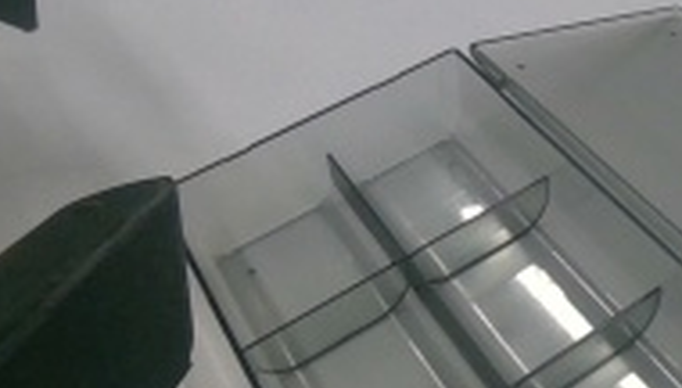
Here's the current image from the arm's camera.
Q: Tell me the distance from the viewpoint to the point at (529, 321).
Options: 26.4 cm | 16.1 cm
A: 26.4 cm
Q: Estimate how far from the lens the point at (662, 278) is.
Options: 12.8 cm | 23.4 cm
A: 23.4 cm
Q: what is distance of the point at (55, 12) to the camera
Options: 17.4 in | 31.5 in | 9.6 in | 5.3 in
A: 17.4 in
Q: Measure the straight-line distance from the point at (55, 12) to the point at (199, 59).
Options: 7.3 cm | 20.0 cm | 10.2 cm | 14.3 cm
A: 10.2 cm
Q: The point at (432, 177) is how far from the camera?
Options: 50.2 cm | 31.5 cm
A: 31.5 cm
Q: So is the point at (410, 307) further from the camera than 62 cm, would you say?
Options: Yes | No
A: No
